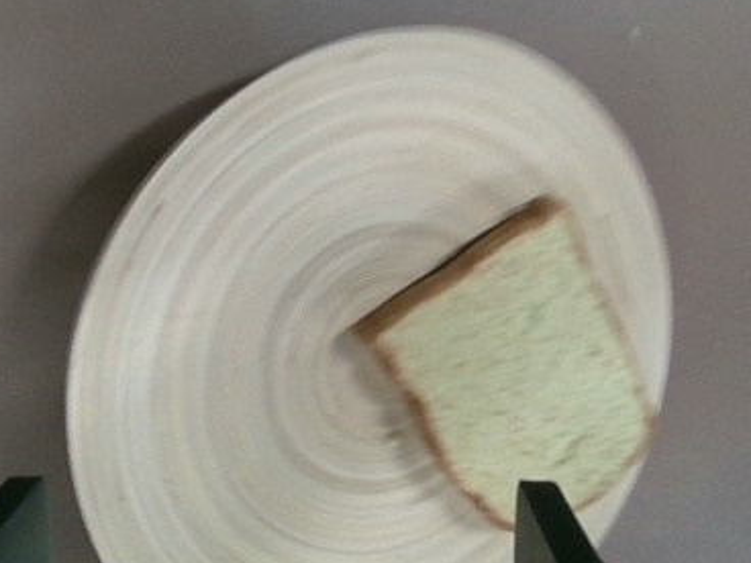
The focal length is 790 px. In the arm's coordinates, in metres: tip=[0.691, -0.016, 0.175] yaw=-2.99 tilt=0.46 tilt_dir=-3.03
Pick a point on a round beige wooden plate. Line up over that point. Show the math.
Round beige wooden plate: at (278, 527)
Going straight down, the gripper lands at: (130, 360)
Gap right in the image ≈ 0.067 m
Gap up in the image ≈ -0.092 m
Image right, in the arm's axes = (cos(yaw), sin(yaw)) = (cos(-2.99), sin(-2.99)) = (-0.989, -0.151)
Image up, in the arm's axes = (-sin(yaw), cos(yaw)) = (0.151, -0.989)
Move = gap right · image right + gap up · image up = 0.067 · (-0.989, -0.151) + (-0.092) · (0.151, -0.989) = (-0.080, 0.081) m
Target = tip + move = (0.691, -0.016) + (-0.080, 0.081) = (0.611, 0.065) m
Distance to move = √((-0.080)² + 0.081²) = 0.114 m
Lined up to begin with (within 0.02 m)? 0.114 ≥ 0.02, so no
